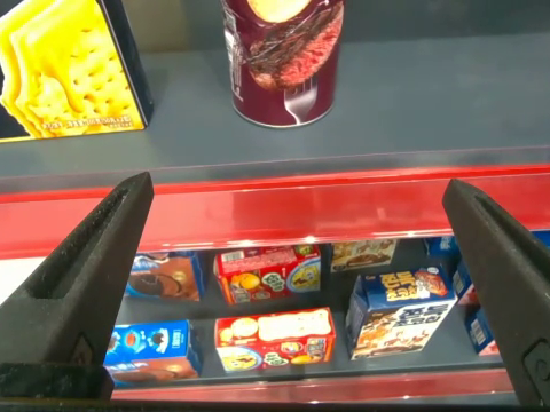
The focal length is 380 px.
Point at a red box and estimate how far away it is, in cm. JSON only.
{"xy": [287, 338], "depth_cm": 45.4}
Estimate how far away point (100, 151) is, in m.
0.220
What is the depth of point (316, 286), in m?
0.571
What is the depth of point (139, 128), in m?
0.230
